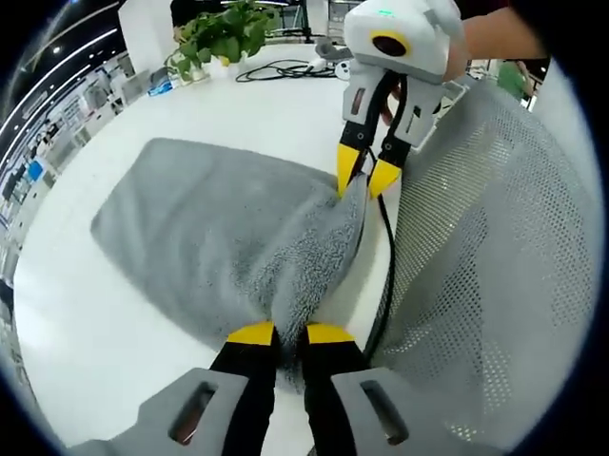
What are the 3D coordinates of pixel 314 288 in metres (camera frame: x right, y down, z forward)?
(0.009, 0.033, 0.114)

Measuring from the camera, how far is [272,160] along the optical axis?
0.21 metres

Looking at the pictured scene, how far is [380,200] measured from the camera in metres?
0.20

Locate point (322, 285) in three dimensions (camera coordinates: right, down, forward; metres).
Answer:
(0.014, 0.032, 0.117)

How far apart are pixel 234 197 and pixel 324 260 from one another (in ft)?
0.35

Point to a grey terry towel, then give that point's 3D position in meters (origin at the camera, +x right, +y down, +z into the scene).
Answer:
(209, 228), at (-0.077, -0.002, 0.162)

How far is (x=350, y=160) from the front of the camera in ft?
0.54

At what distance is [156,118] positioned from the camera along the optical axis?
1.244 feet

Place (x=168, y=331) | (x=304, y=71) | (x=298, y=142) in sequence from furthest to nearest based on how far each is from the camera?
(x=304, y=71)
(x=298, y=142)
(x=168, y=331)

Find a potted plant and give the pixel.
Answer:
(224, 33)

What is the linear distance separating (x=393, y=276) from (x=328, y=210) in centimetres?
7.9

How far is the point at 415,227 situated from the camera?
0.16 meters

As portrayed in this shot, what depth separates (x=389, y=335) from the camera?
0.417 ft

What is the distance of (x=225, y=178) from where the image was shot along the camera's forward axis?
19.6 centimetres

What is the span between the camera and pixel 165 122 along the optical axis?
1.145ft

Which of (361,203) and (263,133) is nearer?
(361,203)

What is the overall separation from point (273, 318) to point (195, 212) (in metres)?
0.13

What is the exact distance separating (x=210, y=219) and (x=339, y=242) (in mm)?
112

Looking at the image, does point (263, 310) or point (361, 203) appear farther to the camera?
point (361, 203)

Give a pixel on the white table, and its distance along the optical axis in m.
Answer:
[276, 114], 0.302 m

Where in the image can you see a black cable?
[391,263]
